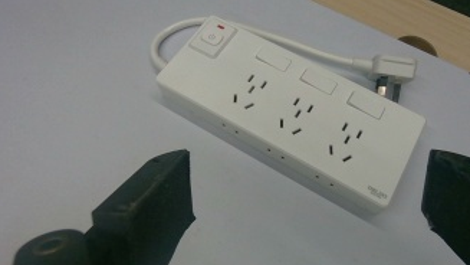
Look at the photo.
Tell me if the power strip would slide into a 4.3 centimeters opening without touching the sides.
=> No.
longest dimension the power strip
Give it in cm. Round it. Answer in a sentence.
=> It comes to about 21 centimeters.
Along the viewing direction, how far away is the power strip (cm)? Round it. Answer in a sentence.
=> That's 25 centimeters.
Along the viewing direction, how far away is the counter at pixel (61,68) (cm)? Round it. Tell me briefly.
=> 29 centimeters.
